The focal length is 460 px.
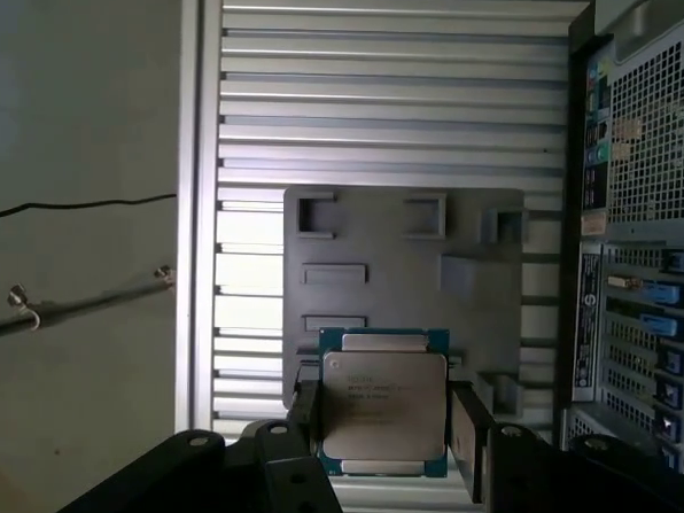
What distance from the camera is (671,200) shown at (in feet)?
0.912

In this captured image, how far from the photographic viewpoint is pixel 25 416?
4.326 feet

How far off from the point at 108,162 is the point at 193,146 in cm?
101.5

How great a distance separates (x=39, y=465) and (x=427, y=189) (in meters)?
1.490

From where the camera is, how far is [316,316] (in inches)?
16.31

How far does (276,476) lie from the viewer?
0.293ft

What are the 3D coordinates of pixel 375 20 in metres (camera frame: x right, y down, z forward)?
(0.031, -0.216, 0.412)

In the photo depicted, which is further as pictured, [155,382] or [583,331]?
[155,382]

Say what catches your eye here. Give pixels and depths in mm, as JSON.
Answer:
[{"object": "cpu", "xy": [382, 403], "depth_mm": 157}, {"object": "grey fixture plate", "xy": [405, 276], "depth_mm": 412}]

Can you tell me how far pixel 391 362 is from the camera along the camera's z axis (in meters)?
0.157

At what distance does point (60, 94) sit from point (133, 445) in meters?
1.023

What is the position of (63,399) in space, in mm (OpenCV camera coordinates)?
(-806, 416, 1310)

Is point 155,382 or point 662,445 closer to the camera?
point 662,445

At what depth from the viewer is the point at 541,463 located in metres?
0.095

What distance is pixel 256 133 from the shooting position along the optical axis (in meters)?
0.420

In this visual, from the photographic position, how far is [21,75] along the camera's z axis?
1281mm

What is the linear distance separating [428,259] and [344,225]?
82 mm
